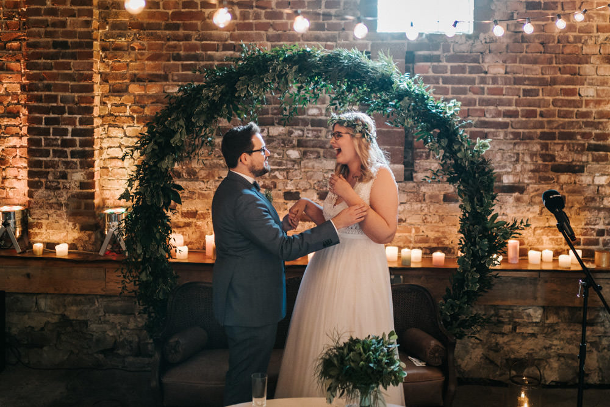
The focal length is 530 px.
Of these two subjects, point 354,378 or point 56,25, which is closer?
point 354,378

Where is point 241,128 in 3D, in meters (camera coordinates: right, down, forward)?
(-0.34, -0.40, 2.79)

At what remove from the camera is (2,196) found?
170 inches

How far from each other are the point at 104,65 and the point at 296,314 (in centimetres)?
256

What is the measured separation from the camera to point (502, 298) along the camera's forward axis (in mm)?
3826

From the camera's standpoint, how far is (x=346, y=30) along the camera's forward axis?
13.3 ft

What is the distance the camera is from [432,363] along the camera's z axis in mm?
3256

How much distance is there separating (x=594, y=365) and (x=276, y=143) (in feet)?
9.68

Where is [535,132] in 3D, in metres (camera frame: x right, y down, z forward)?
(1.79, -0.55, 4.07)

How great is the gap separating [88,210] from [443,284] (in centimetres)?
278

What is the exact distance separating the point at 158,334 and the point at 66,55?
2.30 m

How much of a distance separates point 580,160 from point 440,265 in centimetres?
141

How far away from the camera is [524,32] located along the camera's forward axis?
4020mm

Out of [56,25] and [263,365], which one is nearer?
[263,365]

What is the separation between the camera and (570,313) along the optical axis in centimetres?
394

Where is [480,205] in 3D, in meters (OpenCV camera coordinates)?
(1.08, 0.02, 3.25)

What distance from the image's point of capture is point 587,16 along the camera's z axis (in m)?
3.98

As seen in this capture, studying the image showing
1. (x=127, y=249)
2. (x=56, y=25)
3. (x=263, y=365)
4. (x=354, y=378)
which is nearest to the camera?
(x=354, y=378)

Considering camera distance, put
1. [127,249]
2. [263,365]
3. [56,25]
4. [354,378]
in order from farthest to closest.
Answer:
[56,25]
[127,249]
[263,365]
[354,378]

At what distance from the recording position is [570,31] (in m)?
4.00

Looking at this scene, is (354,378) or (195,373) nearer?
(354,378)

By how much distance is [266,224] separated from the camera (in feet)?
8.66

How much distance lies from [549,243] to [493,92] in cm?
127
